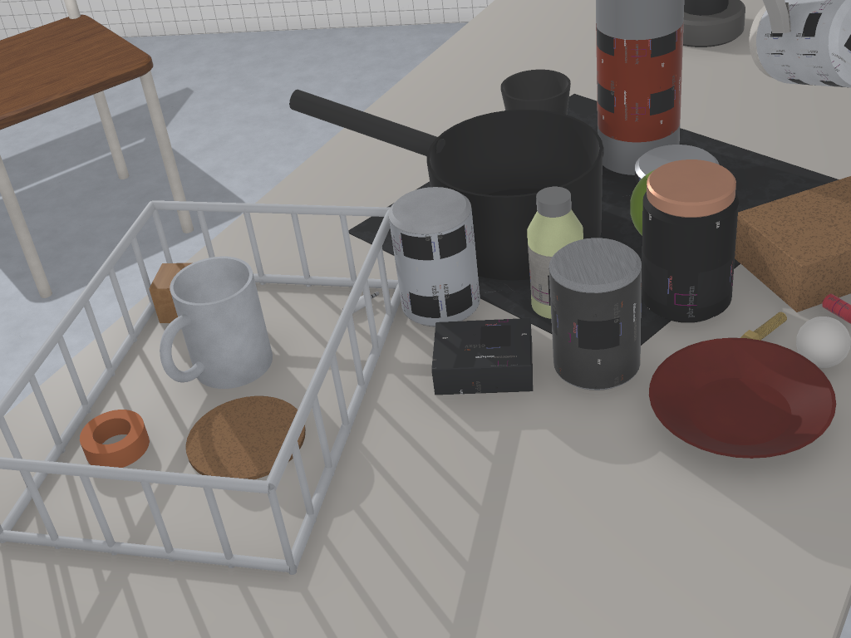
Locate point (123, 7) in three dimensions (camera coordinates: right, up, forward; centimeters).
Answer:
(-101.1, 104.2, 382.9)

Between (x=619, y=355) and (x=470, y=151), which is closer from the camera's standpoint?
(x=619, y=355)

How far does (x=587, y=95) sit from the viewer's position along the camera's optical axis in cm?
138.7

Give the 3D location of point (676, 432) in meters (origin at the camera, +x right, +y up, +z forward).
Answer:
(0.194, -0.088, 0.885)

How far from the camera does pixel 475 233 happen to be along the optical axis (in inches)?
42.47

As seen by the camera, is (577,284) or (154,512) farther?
(577,284)

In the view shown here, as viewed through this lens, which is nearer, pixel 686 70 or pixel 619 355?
pixel 619 355

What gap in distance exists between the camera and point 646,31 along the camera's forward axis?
1.128 m

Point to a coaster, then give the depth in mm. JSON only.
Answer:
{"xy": [241, 437], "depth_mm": 959}

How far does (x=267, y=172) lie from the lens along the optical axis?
3.053 meters

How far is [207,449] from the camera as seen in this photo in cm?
95.2

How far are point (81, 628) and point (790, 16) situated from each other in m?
0.825

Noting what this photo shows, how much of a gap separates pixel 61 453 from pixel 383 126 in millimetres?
449

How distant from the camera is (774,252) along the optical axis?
1.020 meters

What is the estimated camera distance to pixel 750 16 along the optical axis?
4.978 ft

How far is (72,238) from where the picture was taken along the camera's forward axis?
2.891 m

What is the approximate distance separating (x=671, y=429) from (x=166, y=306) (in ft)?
1.620

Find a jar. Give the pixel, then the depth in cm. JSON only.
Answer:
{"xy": [689, 240], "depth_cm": 96.1}

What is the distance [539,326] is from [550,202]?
12.0 cm
